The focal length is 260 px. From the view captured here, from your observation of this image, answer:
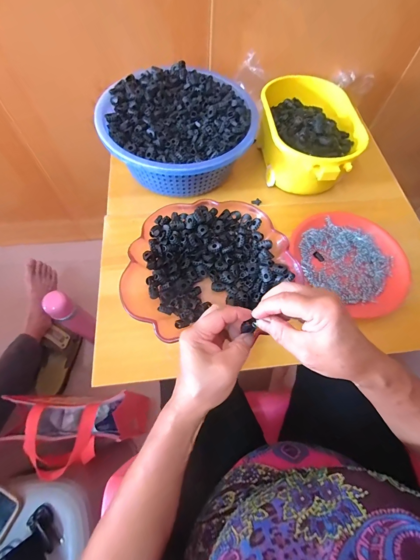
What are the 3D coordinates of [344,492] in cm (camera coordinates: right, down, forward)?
(11.6, 18.4, 22.9)

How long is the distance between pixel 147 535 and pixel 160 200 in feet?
1.564

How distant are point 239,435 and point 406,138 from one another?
1.478 metres

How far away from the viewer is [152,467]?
25.0 centimetres

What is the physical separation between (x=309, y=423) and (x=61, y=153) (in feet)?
2.803

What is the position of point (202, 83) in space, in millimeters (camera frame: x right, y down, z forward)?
(-13, -360, 484)

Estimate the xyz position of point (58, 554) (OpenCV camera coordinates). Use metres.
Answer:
(-0.245, 0.443, 0.428)

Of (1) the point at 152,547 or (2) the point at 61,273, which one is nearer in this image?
(1) the point at 152,547

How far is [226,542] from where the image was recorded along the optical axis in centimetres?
21.6

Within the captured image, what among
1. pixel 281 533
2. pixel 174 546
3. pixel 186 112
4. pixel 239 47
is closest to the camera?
pixel 281 533

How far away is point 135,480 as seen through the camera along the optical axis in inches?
9.77

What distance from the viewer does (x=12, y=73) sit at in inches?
21.00

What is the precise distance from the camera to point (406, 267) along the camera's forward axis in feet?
1.419

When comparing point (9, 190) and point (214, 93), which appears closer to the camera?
point (214, 93)

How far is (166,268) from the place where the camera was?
40.5cm

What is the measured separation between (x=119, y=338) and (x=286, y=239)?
301 millimetres

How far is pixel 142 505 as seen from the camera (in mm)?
240

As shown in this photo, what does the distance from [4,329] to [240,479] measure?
1288mm

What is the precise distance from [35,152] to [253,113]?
1.838 ft

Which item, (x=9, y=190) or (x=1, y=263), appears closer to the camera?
(x=9, y=190)

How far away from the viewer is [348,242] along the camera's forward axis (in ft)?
1.518

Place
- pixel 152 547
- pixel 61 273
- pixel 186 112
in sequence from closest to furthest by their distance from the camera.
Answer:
1. pixel 152 547
2. pixel 186 112
3. pixel 61 273

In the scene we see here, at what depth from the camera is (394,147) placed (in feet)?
4.267
